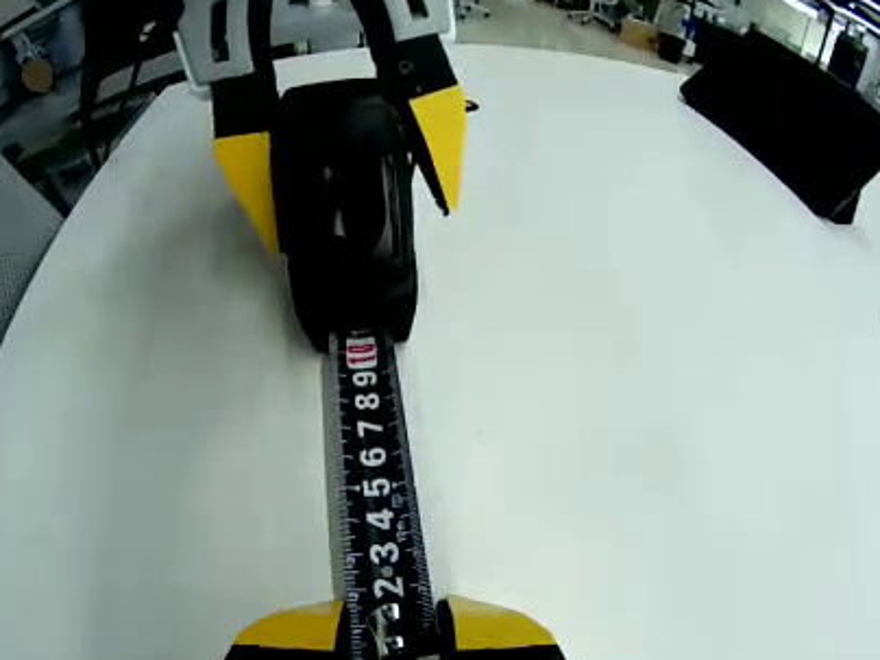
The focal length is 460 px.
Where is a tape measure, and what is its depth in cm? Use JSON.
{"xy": [390, 604], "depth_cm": 11.8}
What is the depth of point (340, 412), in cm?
15.0
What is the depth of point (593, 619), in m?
0.117
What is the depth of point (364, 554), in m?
0.127
